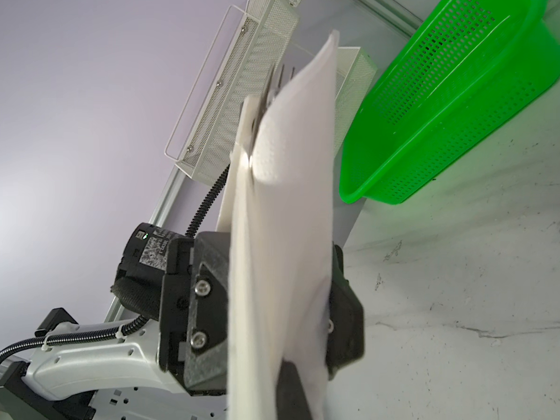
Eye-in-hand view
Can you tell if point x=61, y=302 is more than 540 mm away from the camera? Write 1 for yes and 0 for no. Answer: 1
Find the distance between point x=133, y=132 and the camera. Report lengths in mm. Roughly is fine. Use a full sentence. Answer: Point x=133, y=132 sits 649 mm from the camera.
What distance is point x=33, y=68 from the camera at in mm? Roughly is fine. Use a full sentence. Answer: The z-distance from the camera to point x=33, y=68 is 598 mm.
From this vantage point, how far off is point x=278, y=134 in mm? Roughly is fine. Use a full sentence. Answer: Relative to the camera, point x=278, y=134 sits at a depth of 89 mm.
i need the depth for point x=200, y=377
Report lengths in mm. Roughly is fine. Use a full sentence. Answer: The camera is separated from point x=200, y=377 by 129 mm.
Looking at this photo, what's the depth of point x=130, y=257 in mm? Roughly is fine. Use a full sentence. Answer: The picture puts point x=130, y=257 at a depth of 227 mm.
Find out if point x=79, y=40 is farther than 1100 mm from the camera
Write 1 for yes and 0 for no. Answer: 0
